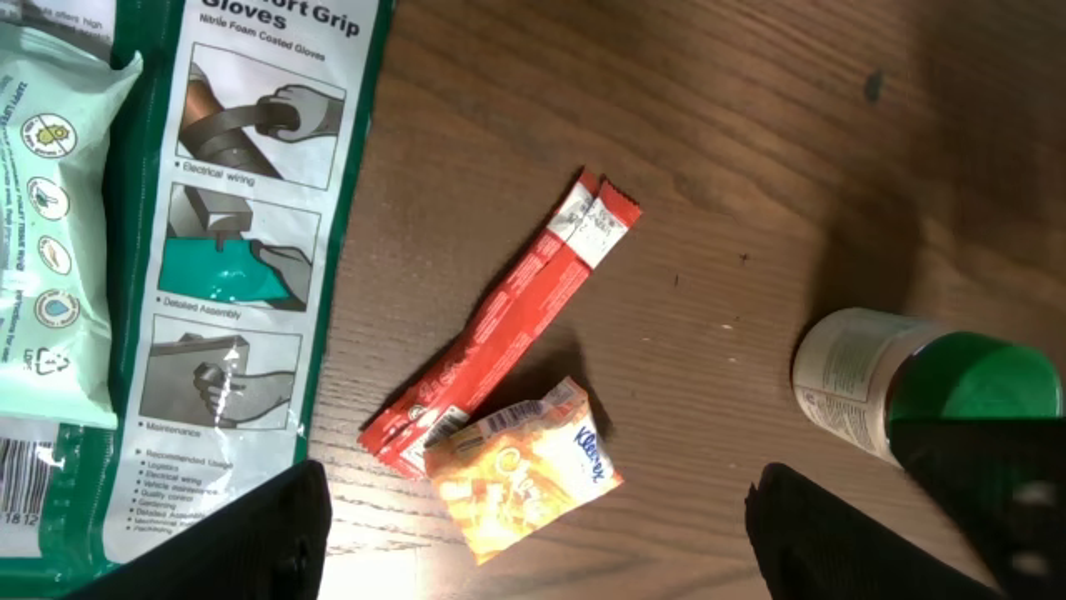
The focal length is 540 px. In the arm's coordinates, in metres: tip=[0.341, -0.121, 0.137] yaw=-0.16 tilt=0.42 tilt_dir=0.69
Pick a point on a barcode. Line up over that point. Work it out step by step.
Barcode: at (24, 469)
Spot straight below the gripper: (439, 330)
Gap right in the picture ≈ -0.148 m
Gap up in the picture ≈ -0.041 m
Picture right, in the arm's axes = (cos(yaw), sin(yaw)) = (cos(-0.16), sin(-0.16)) = (0.987, -0.159)
Picture up, in the arm's axes = (-sin(yaw), cos(yaw)) = (0.159, 0.987)
Move = gap right × picture right + gap up × picture up = -0.148 × (0.987, -0.159) + (-0.041) × (0.159, 0.987) = (-0.153, -0.017) m
Target = tip + move = (0.341, -0.121) + (-0.153, -0.017) = (0.188, -0.138) m
Distance to move = √((-0.153)² + (-0.017)²) = 0.154 m
Already lined up (within 0.02 m)? 0.154 ≥ 0.02, so no
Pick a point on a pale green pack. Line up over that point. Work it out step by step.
Pale green pack: at (64, 90)
Spot straight below the gripper: (439, 330)
Gap right in the picture ≈ -0.113 m
Gap up in the picture ≈ 0.084 m
Picture right, in the arm's axes = (cos(yaw), sin(yaw)) = (cos(-0.16), sin(-0.16)) = (0.987, -0.159)
Picture up, in the arm's axes = (-sin(yaw), cos(yaw)) = (0.159, 0.987)
Move = gap right × picture right + gap up × picture up = -0.113 × (0.987, -0.159) + 0.084 × (0.159, 0.987) = (-0.098, 0.101) m
Target = tip + move = (0.341, -0.121) + (-0.098, 0.101) = (0.243, -0.020) m
Distance to move = √((-0.098)² + 0.101²) = 0.141 m
Already lined up (within 0.02 m)? 0.141 ≥ 0.02, so no
